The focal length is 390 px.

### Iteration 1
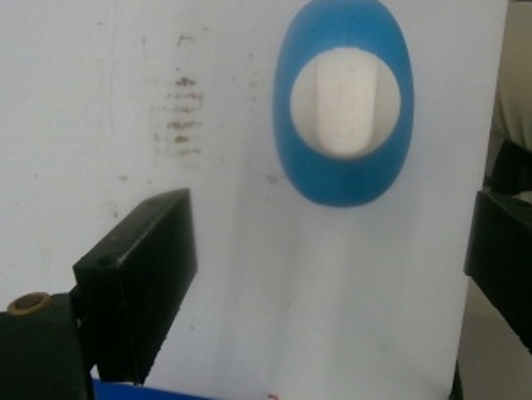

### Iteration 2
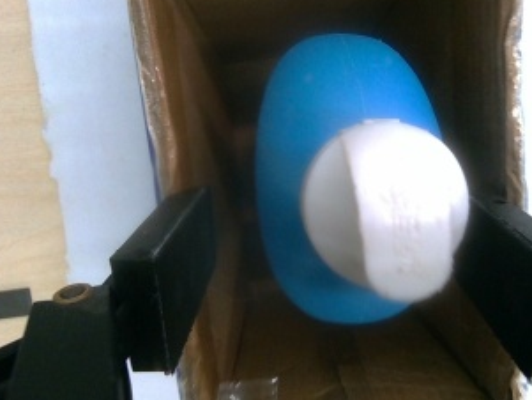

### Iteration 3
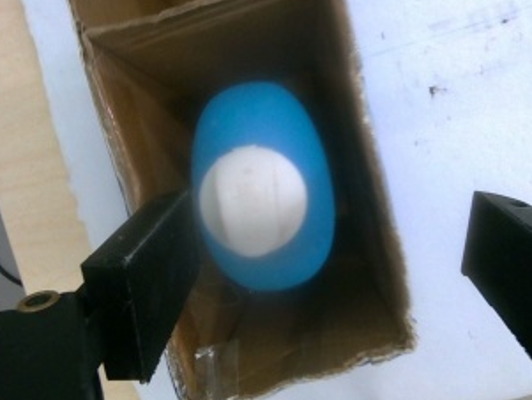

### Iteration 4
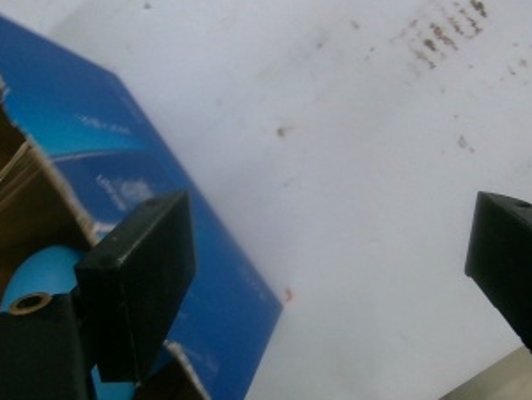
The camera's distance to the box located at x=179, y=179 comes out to 30cm.
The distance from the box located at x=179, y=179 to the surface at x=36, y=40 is 13cm.
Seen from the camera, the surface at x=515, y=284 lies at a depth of 8cm.
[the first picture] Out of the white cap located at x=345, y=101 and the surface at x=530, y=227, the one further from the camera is the white cap located at x=345, y=101.
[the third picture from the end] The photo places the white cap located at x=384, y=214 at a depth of 7cm.
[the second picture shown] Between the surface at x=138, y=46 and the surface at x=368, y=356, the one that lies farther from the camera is the surface at x=368, y=356.
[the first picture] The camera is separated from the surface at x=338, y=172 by 13cm.
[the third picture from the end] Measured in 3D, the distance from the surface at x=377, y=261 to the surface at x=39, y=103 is 30cm.
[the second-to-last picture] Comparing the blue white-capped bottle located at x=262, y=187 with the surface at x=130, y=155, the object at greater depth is the surface at x=130, y=155.
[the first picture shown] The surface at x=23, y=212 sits 35cm from the camera.
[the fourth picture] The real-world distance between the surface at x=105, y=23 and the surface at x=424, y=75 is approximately 27cm.
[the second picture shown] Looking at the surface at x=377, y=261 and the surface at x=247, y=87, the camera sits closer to the surface at x=377, y=261.
